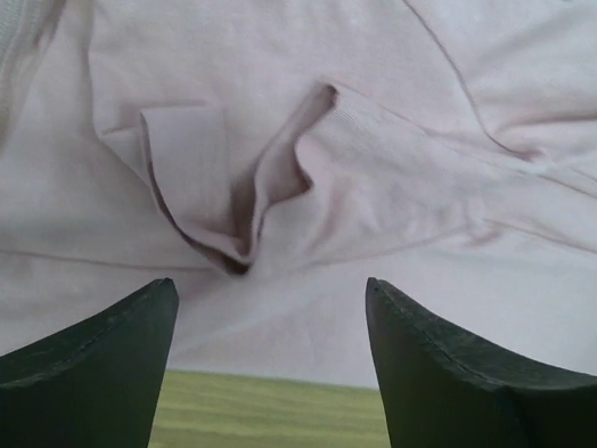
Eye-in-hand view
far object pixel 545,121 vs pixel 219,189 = pixel 545,121
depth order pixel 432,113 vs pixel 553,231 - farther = pixel 553,231
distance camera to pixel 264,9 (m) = 0.179
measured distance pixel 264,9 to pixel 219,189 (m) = 0.075
